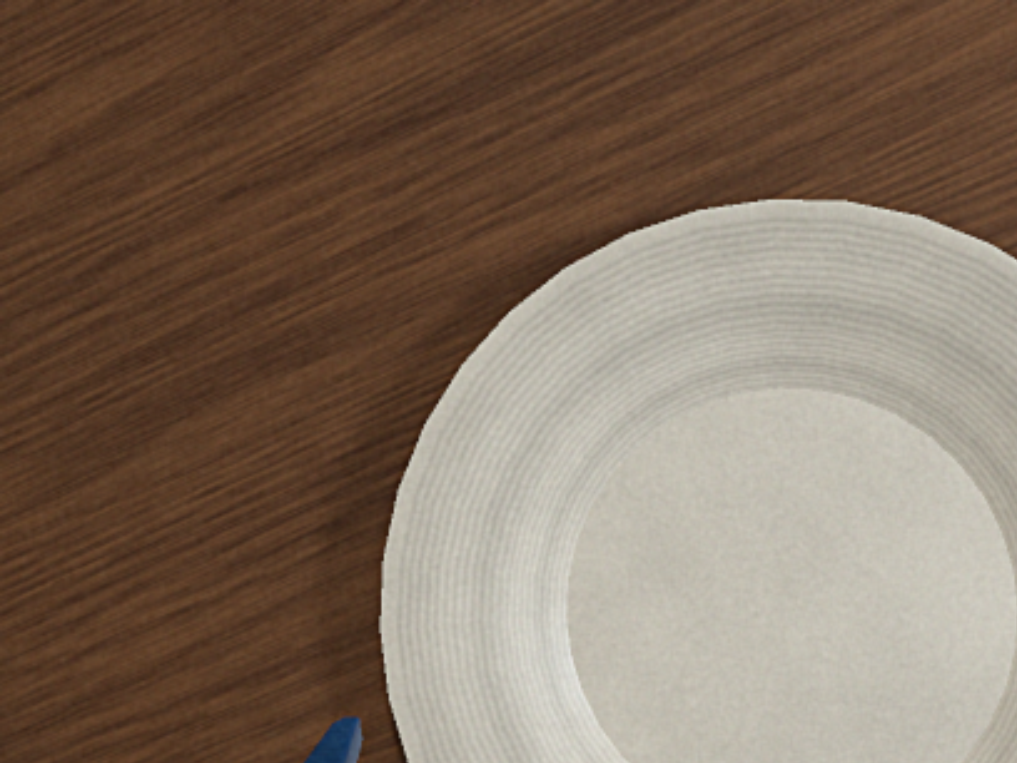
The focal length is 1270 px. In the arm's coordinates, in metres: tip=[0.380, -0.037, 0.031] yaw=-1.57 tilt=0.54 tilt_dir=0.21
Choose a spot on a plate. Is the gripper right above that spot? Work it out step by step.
Plate: pixel (801, 597)
Spot straight below the gripper: (777, 587)
Error right in the picture ≈ 0.005 m
Error up in the picture ≈ -0.002 m
Picture right, in the arm's axes = (cos(yaw), sin(yaw)) = (cos(-1.57), sin(-1.57)) = (0.001, -1.000)
Picture up, in the arm's axes = (-sin(yaw), cos(yaw)) = (1.000, 0.001)
Move = error right × picture right + error up × picture up = 0.005 × (0.001, -1.000) + (-0.002) × (1.000, 0.001) = (-0.002, -0.005) m
Target = tip + move = (0.380, -0.037) + (-0.002, -0.005) = (0.378, -0.042) m
Length of the move = √((-0.002)² + (-0.005)²) = 0.005 m
Lined up (within 0.02 m)? 0.005 < 0.02, so yes
